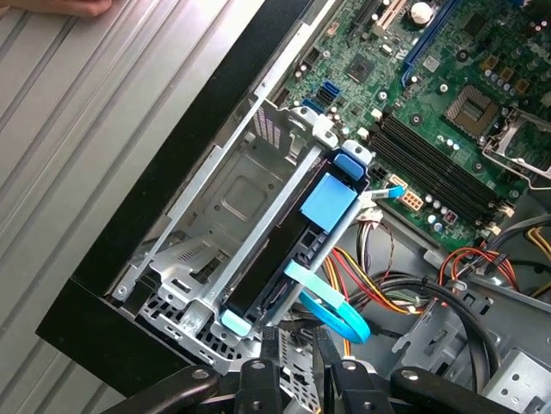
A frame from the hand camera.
- the point at (358,323) camera range: 179 mm
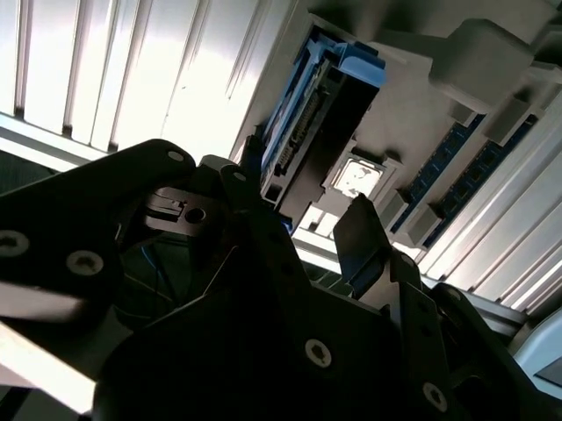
- the point at (81,168) camera range: 83 mm
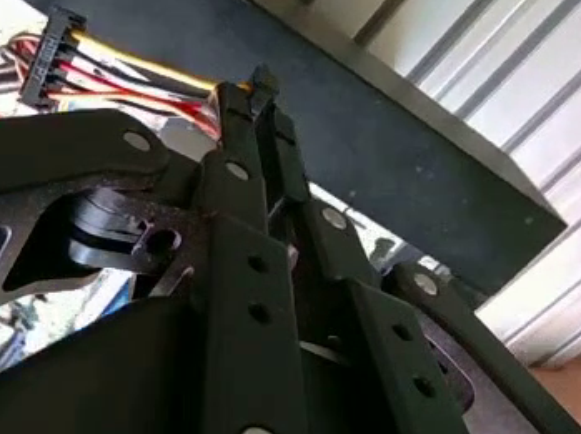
- the point at (458,202) camera range: 217 mm
